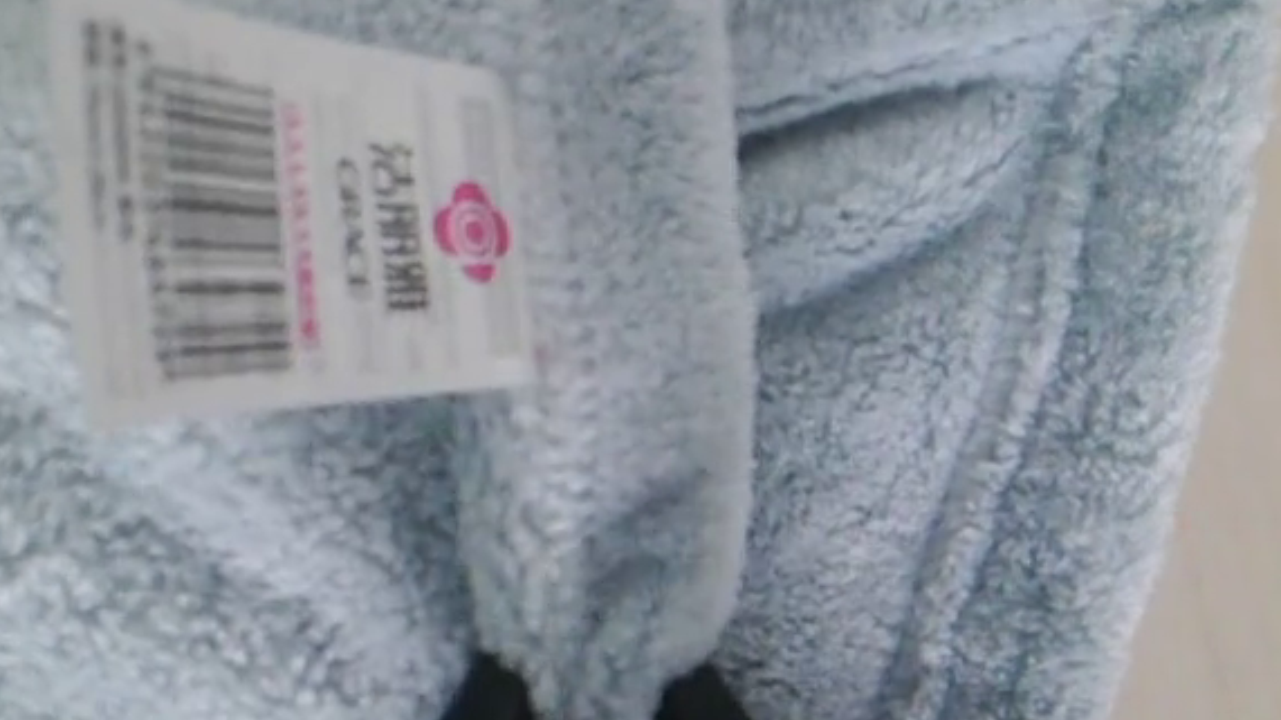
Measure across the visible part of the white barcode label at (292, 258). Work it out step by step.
True span ≈ 3.4 cm
Edges: (274, 27), (304, 407)
Span in the image = √((304 - 274)² + (407 - 27)²) = 381 px
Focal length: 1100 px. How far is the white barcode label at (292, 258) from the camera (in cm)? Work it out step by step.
Distance from the camera = focal length · true span / span in the image = 1100 · 3.4 / 381 = 9.8 cm
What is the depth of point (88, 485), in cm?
11.6
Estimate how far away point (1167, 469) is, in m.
0.119
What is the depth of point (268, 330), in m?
0.096
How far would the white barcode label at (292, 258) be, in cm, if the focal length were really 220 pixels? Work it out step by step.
Distance from the camera = focal length · true span / span in the image = 220 · 3.4 / 381 = 2.0 cm
